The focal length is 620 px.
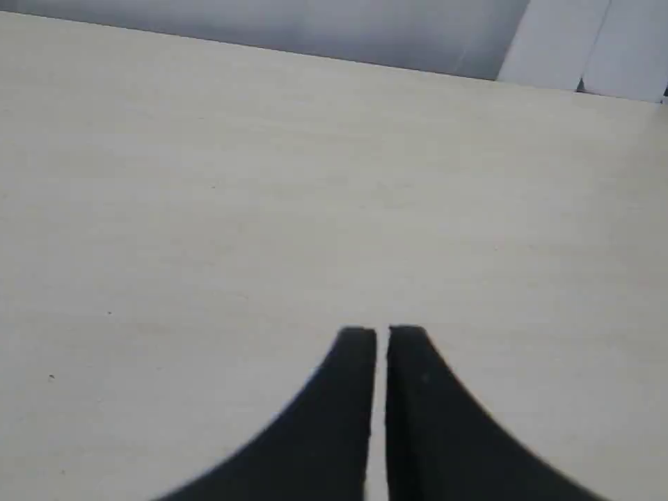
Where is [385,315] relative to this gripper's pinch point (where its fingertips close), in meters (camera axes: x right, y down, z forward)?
(0.022, 0.015, 0.252)

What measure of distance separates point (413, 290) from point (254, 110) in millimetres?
245

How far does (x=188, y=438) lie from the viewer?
11.43 inches

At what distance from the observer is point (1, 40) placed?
573 mm

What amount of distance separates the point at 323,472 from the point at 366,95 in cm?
57.6

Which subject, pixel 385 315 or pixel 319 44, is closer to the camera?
pixel 385 315

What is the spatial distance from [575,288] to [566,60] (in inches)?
15.13

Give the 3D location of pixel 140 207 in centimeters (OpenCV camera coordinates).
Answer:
(-12.7, -2.8, 41.7)

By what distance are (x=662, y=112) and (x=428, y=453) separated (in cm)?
77.2

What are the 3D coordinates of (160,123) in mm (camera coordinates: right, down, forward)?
(-138, -102, 505)

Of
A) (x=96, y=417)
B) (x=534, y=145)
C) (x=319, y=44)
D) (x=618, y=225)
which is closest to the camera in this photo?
(x=96, y=417)

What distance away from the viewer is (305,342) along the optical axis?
0.346 m

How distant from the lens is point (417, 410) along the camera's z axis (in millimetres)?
84

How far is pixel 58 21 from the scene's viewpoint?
0.624 metres

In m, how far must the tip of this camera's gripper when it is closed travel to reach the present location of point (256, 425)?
0.195

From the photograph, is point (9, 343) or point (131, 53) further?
point (131, 53)

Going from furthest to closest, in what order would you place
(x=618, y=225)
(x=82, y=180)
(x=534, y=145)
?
(x=534, y=145)
(x=618, y=225)
(x=82, y=180)

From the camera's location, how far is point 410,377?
9.4 cm

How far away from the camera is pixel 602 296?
420 millimetres

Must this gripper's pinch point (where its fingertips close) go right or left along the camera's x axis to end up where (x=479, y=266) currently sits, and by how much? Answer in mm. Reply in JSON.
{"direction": "right", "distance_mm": 91}

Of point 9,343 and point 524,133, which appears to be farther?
point 524,133

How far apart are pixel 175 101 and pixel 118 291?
0.770ft

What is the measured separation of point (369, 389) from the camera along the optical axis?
9.0 cm

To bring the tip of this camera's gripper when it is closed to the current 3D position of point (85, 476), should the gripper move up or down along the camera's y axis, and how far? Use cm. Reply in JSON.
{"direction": "down", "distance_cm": 7.0}

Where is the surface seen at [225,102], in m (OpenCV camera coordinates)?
(-0.095, -0.130, 0.551)

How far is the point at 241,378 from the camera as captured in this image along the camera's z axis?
32.1cm

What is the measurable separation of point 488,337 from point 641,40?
1.638 ft
